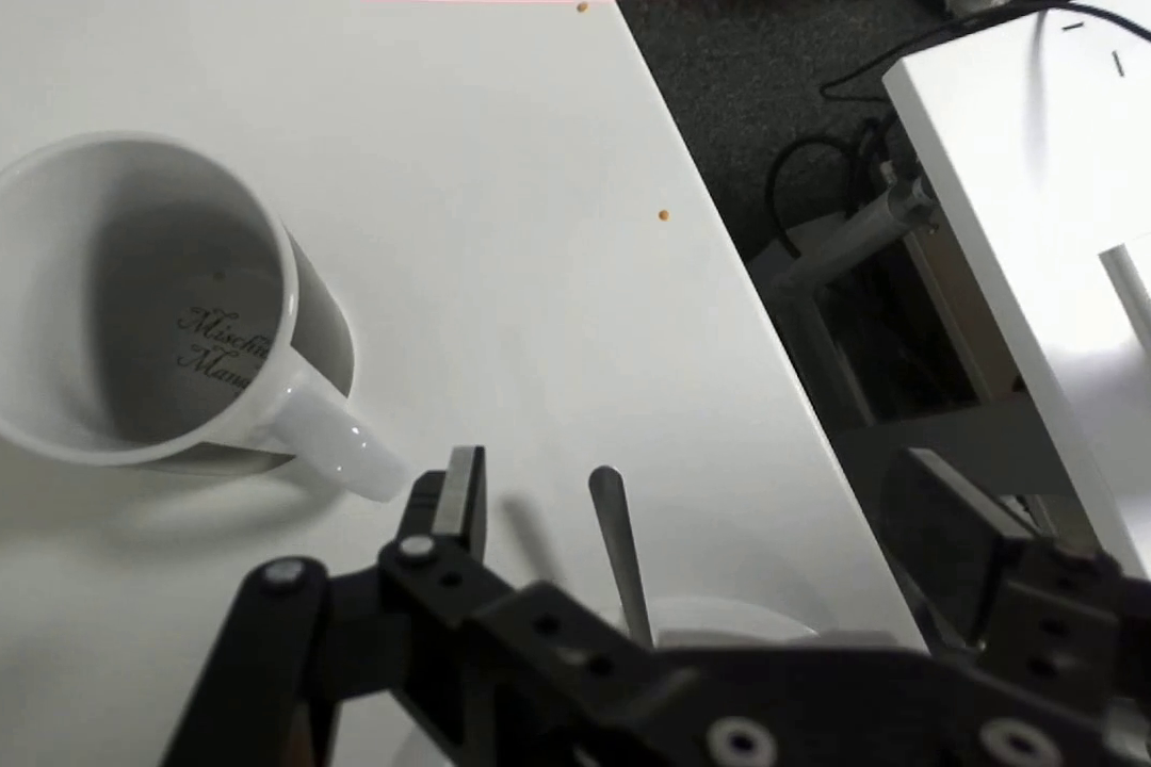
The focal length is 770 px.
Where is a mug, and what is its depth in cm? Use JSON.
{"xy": [143, 342], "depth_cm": 27.7}
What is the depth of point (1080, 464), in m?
0.51
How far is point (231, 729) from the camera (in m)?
0.08
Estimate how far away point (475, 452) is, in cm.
15.1
